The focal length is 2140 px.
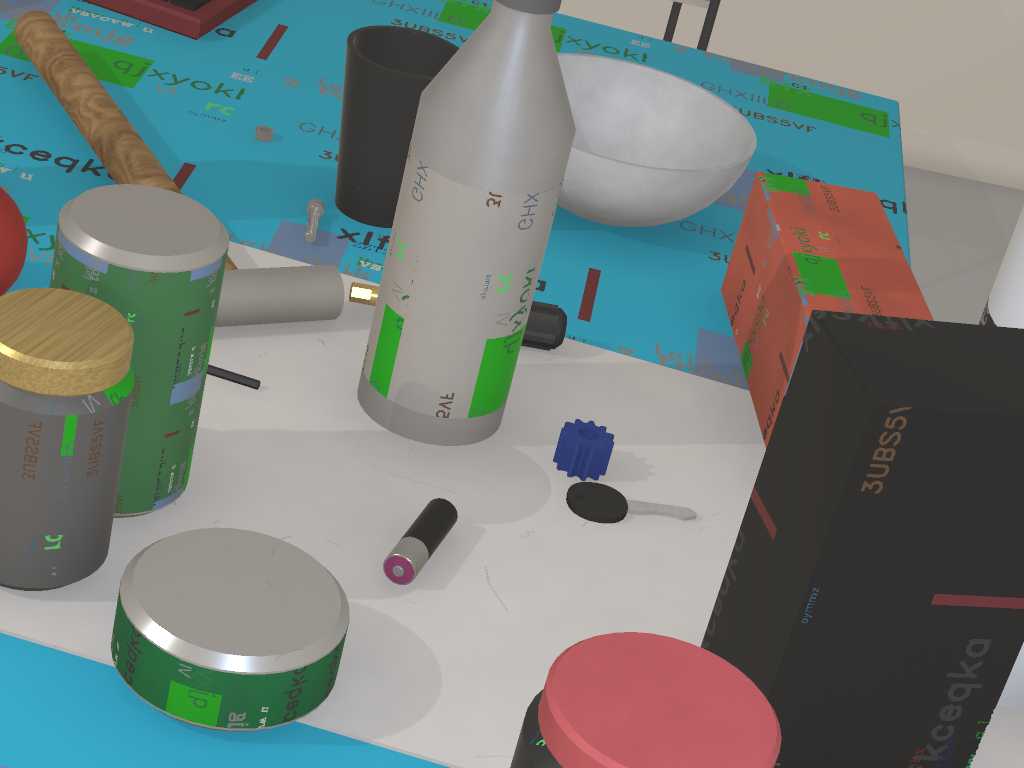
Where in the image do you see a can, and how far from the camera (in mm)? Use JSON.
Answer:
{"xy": [229, 629], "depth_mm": 767}

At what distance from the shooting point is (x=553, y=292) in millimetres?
1127

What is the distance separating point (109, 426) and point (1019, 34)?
295.1 cm

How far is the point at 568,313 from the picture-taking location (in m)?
1.110

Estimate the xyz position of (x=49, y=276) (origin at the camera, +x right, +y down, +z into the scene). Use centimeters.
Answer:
(-22.1, -5.1, 102.6)

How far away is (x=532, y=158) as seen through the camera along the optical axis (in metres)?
0.902

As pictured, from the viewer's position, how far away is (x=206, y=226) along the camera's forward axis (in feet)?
2.748

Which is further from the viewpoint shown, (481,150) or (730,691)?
(481,150)

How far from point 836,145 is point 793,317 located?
0.398 meters

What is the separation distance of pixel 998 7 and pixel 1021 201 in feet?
1.098

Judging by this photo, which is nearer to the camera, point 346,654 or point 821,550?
point 821,550

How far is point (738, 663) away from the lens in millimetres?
803

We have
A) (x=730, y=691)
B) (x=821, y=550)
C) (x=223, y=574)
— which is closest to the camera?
(x=730, y=691)

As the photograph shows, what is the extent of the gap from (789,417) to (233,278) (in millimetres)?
332

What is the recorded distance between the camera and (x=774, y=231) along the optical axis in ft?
3.537

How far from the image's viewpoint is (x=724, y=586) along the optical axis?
82.1 centimetres

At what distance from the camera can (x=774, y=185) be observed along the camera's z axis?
1119 millimetres

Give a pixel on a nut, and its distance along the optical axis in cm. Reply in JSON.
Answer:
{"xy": [264, 133], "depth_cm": 120.4}

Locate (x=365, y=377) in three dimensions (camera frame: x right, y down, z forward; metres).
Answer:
(-0.067, -0.003, 0.978)
